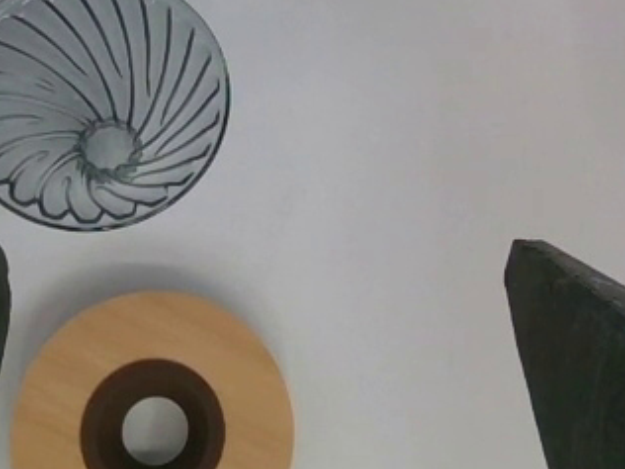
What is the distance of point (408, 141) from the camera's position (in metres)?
0.431

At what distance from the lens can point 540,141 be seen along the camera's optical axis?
441 mm

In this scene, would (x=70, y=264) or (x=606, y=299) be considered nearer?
(x=606, y=299)

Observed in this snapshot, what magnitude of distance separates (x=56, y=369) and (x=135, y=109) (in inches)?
4.72

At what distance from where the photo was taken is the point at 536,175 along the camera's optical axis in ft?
1.435

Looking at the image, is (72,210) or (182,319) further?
(182,319)

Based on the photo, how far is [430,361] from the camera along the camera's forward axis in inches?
16.26

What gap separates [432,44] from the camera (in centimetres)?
44.2

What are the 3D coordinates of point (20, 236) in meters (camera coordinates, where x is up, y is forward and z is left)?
(-0.001, 0.396, 0.138)

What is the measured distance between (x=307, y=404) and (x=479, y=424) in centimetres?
8.2

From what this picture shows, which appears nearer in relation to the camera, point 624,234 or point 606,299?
point 606,299

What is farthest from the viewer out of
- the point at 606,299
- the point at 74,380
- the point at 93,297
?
the point at 93,297

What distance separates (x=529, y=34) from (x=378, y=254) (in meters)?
0.146

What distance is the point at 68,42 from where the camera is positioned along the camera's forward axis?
0.353 m

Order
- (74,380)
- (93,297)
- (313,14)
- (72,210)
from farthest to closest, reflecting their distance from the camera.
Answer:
(313,14)
(93,297)
(74,380)
(72,210)

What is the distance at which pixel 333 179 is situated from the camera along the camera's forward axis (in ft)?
1.383

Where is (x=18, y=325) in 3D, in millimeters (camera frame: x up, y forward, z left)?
(-41, 389, 135)

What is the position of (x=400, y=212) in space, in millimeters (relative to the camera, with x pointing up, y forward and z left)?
(12, 424, -43)

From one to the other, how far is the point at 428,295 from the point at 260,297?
8.1 centimetres

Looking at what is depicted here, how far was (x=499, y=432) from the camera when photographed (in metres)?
0.412

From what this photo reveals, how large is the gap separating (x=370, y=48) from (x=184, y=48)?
12.5 centimetres

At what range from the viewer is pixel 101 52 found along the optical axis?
0.359m

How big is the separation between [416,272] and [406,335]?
0.031 meters
